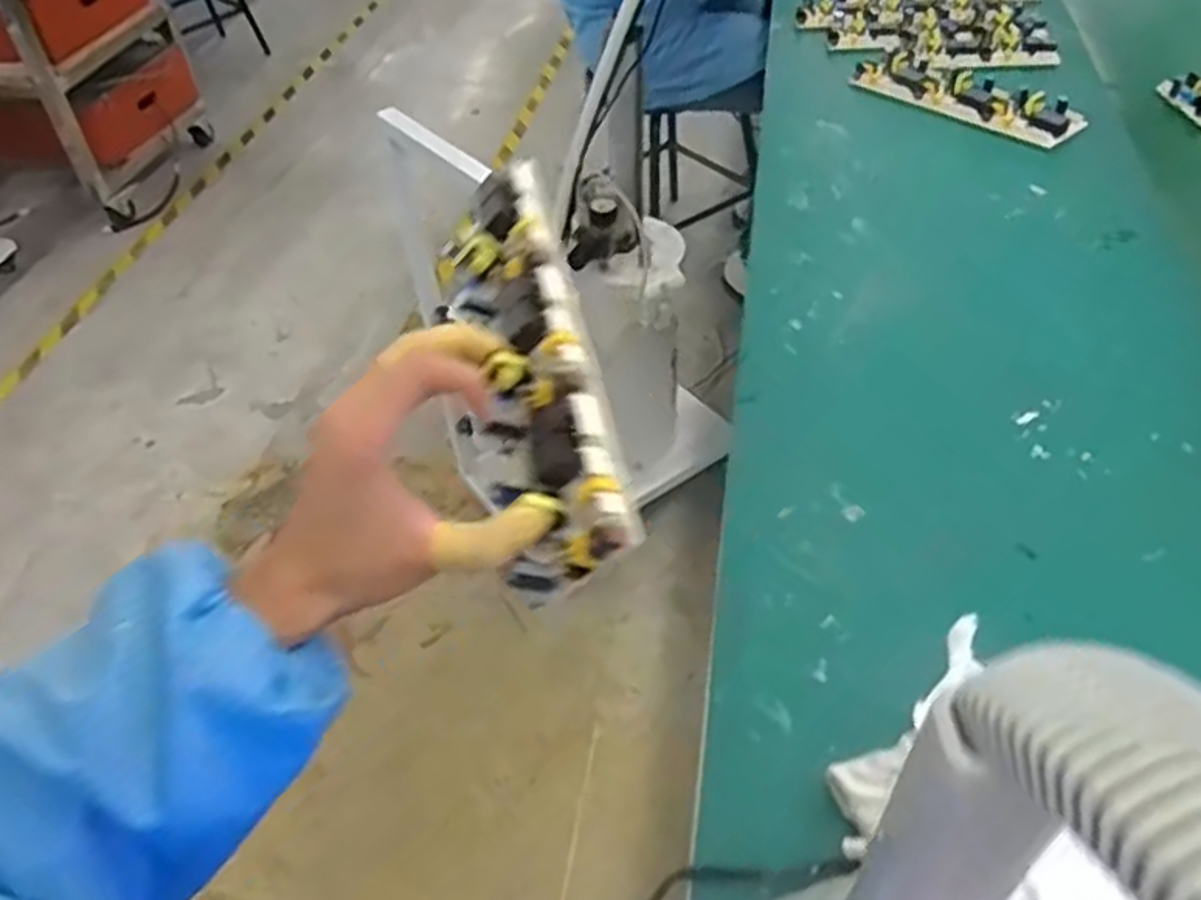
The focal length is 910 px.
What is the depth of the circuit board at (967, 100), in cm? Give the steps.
Opposite edges: (856, 65), (1082, 131)
Actual span ≈ 25.0 cm
Span in pixels = √((1082 - 856)² + (131 - 65)²) = 235 px
Depth = focal length × actual span / span in pixels = 910 × 25.0 / 235 = 96.8 cm
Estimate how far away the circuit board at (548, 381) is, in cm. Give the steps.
Opposite edges: (476, 192), (583, 581)
Actual span ≈ 19.4 cm
Span in pixels = √((583 - 476)² + (581 - 192)²) = 403 px
Depth = focal length × actual span / span in pixels = 910 × 19.4 / 403 = 43.8 cm
